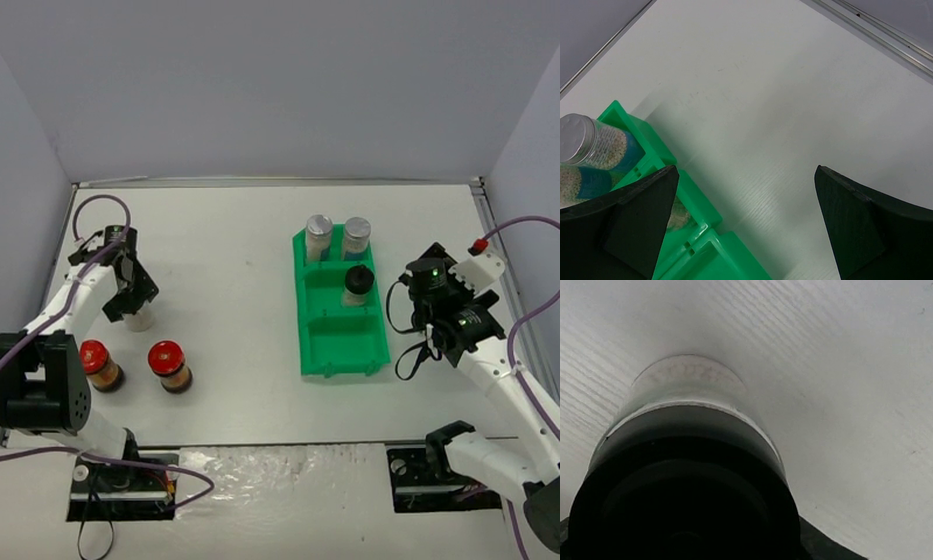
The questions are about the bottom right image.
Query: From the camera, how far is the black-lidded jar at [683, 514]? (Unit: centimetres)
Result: 9.8cm
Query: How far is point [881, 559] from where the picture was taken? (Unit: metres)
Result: 0.245m
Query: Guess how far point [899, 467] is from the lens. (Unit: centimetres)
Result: 22.8cm
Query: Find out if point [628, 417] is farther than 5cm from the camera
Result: yes
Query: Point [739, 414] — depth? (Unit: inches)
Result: 5.1in
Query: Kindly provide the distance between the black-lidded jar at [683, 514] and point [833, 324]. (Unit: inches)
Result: 5.3in
